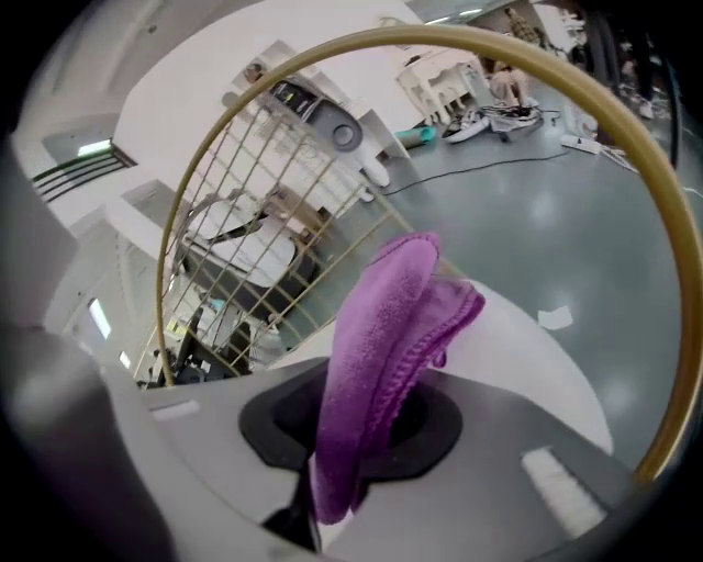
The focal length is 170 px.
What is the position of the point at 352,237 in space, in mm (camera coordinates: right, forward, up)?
(-25, 1276, 314)

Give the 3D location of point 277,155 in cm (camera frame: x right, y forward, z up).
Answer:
(-86.0, 149.0, 135.3)

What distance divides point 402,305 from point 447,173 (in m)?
1.20

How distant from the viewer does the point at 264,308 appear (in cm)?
128.7

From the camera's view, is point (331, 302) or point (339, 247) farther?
point (339, 247)

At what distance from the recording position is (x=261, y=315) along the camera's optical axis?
131.6 centimetres

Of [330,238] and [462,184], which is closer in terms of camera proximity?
[462,184]

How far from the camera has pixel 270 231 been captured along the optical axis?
1.24 meters

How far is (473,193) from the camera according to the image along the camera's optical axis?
26.75 inches

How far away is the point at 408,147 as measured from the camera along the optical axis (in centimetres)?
151.2

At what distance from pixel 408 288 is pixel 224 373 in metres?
0.67

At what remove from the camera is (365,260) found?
3.427ft

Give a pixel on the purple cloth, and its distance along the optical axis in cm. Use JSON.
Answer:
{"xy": [385, 329], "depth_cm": 6.6}

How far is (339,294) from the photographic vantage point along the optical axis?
1021mm

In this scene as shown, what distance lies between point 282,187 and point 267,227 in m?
0.70

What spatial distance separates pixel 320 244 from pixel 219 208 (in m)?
0.95

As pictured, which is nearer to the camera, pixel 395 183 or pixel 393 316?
pixel 393 316

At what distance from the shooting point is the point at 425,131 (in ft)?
4.28
